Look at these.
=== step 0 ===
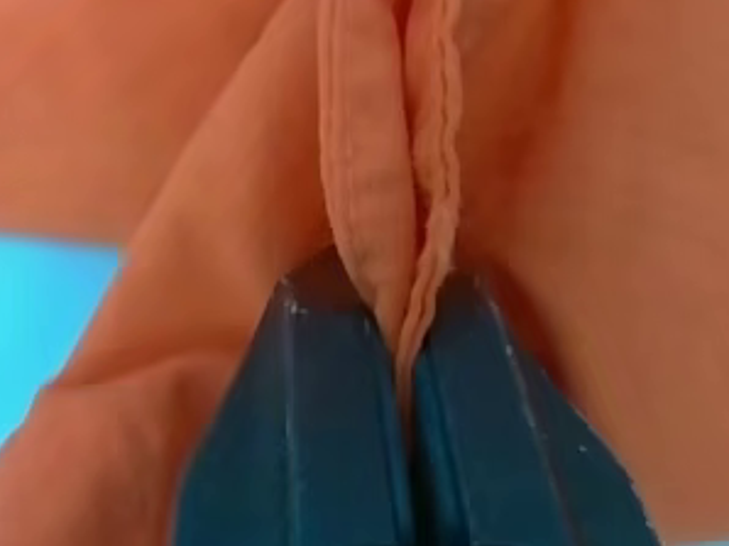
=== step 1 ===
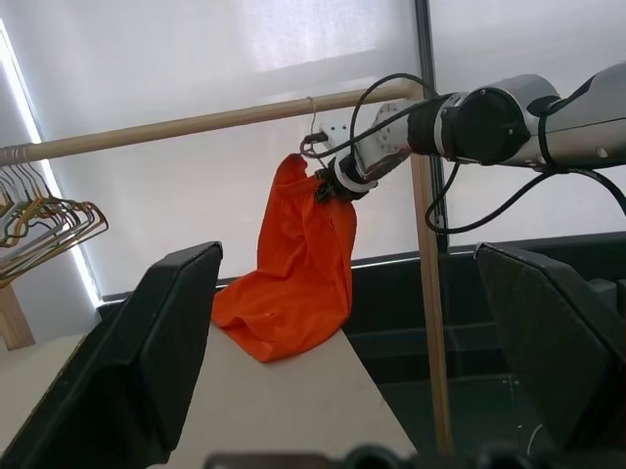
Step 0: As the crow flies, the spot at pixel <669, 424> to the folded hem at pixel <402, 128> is 4 cm.
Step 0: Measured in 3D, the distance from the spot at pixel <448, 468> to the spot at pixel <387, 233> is 2 cm.
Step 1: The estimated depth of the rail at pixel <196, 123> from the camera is 67 cm.
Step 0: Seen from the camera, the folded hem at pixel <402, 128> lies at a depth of 8 cm.
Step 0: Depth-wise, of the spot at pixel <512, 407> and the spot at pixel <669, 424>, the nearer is the spot at pixel <512, 407>.
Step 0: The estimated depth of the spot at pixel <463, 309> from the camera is 8 cm.
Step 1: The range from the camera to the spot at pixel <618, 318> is 7 cm.
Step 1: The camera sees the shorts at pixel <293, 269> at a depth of 67 cm.
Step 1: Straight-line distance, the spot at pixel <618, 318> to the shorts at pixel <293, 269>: 61 cm.
